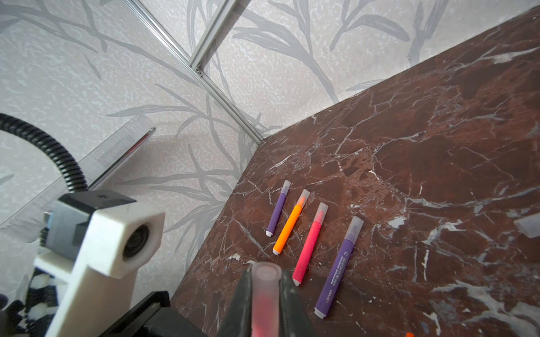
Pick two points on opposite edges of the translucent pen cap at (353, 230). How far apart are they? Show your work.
Physical size ≈ 3.4 cm
Endpoints: (349, 240), (359, 218)
Size in the image = √((359 − 349)² + (240 − 218)²) = 24 px
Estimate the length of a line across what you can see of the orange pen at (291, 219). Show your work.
Physical size ≈ 13.6 cm
Endpoints: (274, 254), (307, 190)
Size in the image = √((307 − 274)² + (254 − 190)²) = 72 px
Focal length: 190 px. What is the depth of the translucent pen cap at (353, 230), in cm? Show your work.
Depth = focal length × physical size ÷ size in the image = 190 × 3.4 ÷ 24 = 26.9 cm
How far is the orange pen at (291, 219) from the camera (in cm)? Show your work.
Depth = focal length × physical size ÷ size in the image = 190 × 13.6 ÷ 72 = 35.9 cm
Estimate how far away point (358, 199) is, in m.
0.312
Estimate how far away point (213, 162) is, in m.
0.757
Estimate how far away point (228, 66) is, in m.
0.691
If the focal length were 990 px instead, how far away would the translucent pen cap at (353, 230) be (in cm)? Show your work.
Depth = focal length × physical size ÷ size in the image = 990 × 3.4 ÷ 24 = 140.2 cm
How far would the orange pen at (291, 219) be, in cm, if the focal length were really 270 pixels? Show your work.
Depth = focal length × physical size ÷ size in the image = 270 × 13.6 ÷ 72 = 51.0 cm
